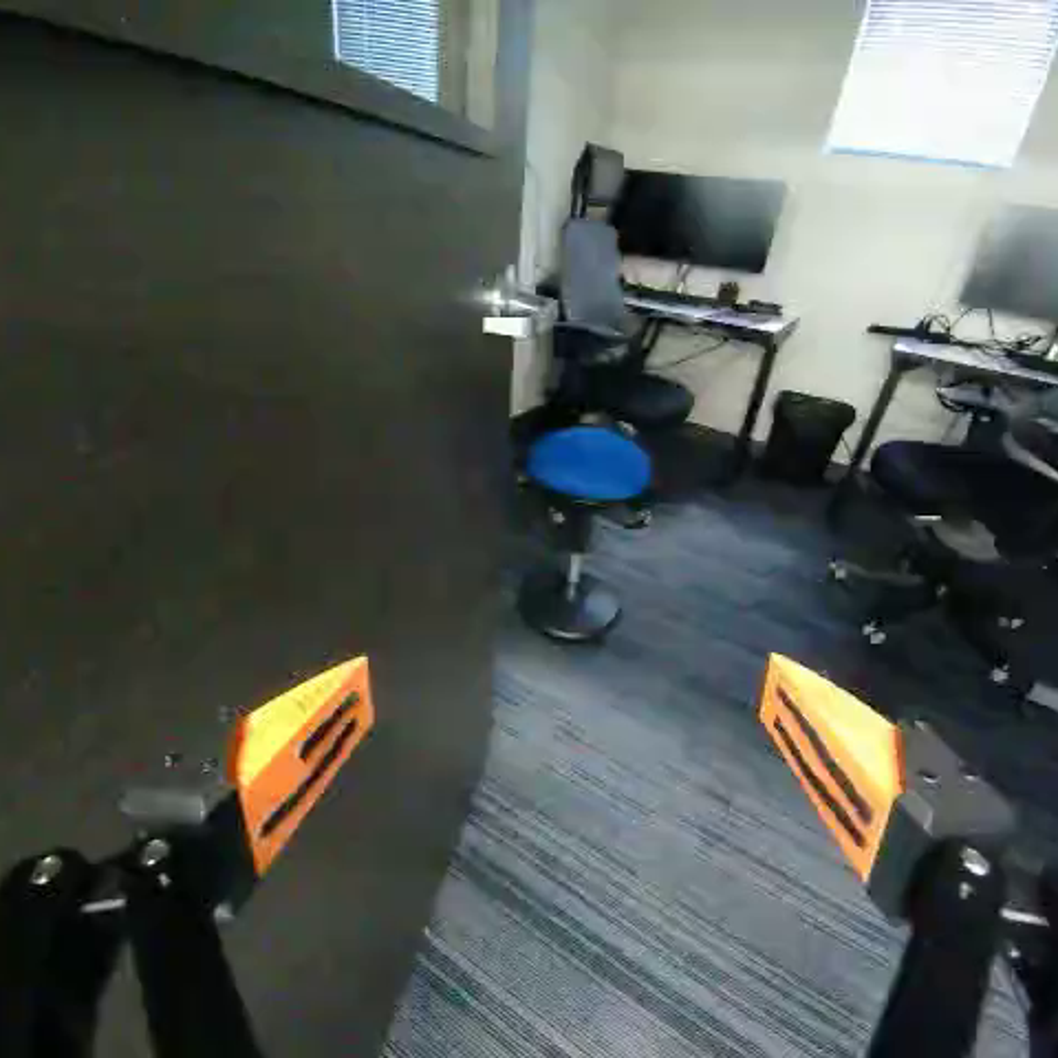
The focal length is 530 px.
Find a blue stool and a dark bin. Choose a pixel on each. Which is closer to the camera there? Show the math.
Blue stool: at (589, 468), depth ≈ 131.6 cm
Dark bin: at (803, 435), depth ≈ 259.8 cm
Comparison: 131.6 < 259.8
Answer: blue stool
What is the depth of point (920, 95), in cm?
200.5
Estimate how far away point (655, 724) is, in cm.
137.0
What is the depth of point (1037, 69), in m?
1.81
